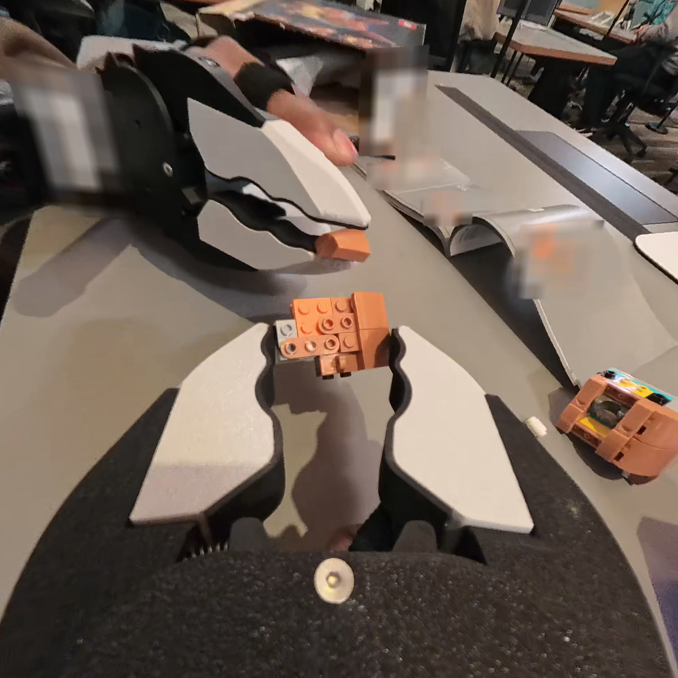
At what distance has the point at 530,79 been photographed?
4.554m

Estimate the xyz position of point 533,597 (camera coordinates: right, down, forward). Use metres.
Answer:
(0.030, 0.041, 0.052)

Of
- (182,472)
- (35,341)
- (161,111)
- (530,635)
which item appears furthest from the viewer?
(35,341)

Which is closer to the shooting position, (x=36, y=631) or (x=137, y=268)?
(x=36, y=631)

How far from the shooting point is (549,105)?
341.6 cm

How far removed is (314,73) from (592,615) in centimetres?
56.4

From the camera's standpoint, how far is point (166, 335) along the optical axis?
0.201 metres

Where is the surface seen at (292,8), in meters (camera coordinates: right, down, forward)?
(-0.067, -0.452, 0.465)

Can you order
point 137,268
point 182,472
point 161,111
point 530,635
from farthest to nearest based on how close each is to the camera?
point 137,268 > point 161,111 > point 182,472 > point 530,635

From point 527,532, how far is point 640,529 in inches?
7.23

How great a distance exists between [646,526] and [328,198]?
23.7cm

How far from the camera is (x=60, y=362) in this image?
7.03 inches

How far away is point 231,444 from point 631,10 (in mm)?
5425

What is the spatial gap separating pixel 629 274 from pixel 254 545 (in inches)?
14.24

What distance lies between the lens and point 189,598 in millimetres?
46

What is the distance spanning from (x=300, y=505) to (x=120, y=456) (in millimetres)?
104

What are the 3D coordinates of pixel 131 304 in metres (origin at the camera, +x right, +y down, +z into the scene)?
(-0.134, -0.022, 0.211)

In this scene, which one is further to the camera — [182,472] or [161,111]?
[161,111]

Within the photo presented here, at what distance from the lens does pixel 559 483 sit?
0.070m

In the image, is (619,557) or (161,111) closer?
(619,557)

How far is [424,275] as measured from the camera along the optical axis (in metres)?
0.281

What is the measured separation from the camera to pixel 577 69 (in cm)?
208.8

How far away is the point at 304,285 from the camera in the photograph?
9.81 inches
